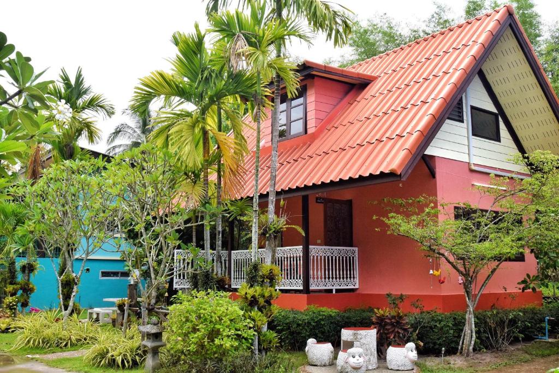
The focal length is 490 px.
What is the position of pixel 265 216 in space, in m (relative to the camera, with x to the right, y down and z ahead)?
(-0.28, 0.60, 9.77)

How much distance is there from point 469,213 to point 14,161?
34.8 ft

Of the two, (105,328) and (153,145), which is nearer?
(153,145)

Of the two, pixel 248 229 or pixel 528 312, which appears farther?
pixel 248 229

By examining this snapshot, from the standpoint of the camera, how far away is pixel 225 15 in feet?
30.4

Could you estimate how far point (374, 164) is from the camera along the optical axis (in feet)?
30.6

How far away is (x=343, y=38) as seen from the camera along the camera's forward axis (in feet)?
32.2

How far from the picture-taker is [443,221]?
9.30 m

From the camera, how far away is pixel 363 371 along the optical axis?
7.98 meters

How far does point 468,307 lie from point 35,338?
30.2 ft

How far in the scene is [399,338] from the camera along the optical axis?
902 cm

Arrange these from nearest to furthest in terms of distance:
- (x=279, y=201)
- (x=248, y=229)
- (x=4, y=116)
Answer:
1. (x=4, y=116)
2. (x=279, y=201)
3. (x=248, y=229)

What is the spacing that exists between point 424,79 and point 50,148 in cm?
1476

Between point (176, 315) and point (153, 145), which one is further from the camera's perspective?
point (153, 145)

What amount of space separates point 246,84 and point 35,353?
7262 millimetres

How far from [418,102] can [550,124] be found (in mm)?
4724

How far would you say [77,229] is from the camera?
38.8ft

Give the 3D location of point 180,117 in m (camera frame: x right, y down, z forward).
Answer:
(-2.16, -1.50, 10.69)

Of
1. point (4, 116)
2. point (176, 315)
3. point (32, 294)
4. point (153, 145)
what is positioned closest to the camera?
point (4, 116)

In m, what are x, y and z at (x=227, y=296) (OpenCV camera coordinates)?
(-0.89, 1.90, 8.48)

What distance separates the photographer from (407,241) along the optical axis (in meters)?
11.1

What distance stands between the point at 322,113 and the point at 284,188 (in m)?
2.88

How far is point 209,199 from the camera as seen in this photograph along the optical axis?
1143 cm
